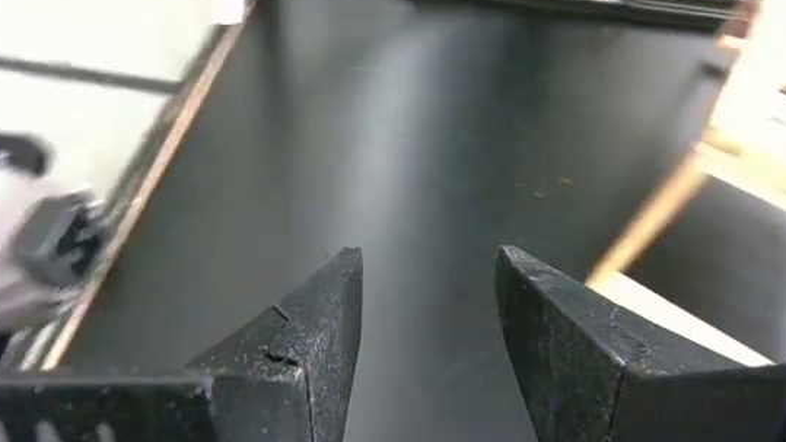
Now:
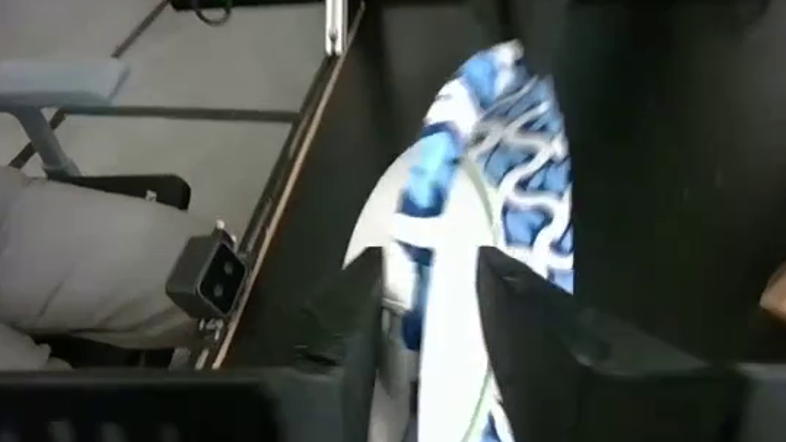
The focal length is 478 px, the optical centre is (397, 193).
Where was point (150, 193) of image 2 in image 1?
[3, 152]
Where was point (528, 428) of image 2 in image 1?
on the gripper
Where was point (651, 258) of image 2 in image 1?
hidden
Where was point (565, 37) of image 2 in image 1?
[454, 40]
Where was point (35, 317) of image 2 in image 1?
out of view
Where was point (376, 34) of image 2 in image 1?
[273, 11]
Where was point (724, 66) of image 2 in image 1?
[582, 85]
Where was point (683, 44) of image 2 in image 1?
[553, 61]
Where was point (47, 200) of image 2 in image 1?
out of view
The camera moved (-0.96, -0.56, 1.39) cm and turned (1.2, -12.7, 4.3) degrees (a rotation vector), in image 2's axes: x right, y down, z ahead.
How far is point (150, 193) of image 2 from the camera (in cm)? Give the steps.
Match in image 1: (3, 152)
Lens distortion: small
Without the rotation = (3, 152) rotated by (-1.2, 12.7, -4.3) degrees = (155, 189)
Disparity in x = 155 - 150 = 5 px, too small to triangulate
Depth by eye ≈ 82.5 cm
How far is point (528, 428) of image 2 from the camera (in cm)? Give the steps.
Match in image 1: it moves with the camera, so can't triangulate
Depth by eye ≈ 7.7 cm
